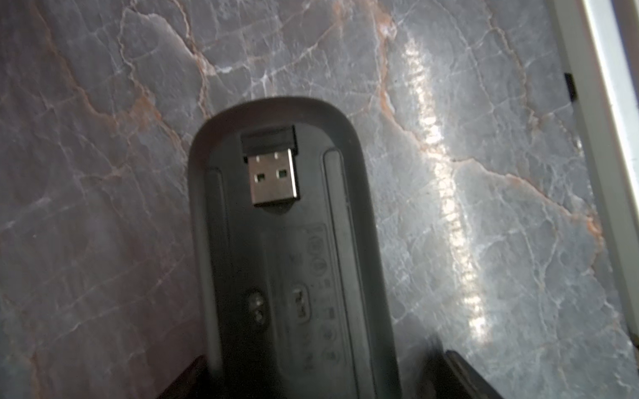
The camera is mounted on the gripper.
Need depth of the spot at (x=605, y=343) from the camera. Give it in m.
Approx. 0.092 metres.
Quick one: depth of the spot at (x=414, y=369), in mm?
Approx. 96 millimetres.
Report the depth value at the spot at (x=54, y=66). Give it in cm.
Approx. 11.0 centimetres.
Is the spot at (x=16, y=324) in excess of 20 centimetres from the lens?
No.
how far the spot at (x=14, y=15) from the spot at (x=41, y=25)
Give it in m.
Approx. 0.012 metres.
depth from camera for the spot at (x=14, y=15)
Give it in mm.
Approx. 112 millimetres.
